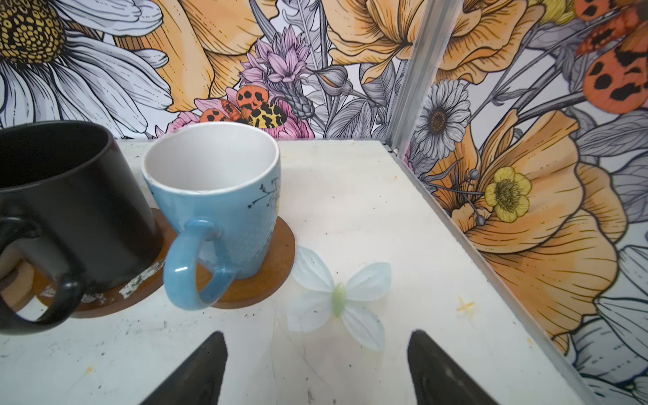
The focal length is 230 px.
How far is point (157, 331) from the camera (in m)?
0.178
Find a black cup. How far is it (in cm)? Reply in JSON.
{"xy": [77, 220], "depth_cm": 14.2}
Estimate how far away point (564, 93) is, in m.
0.232
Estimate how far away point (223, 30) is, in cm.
32.6
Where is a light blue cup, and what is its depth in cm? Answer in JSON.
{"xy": [210, 167], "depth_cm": 18.3}
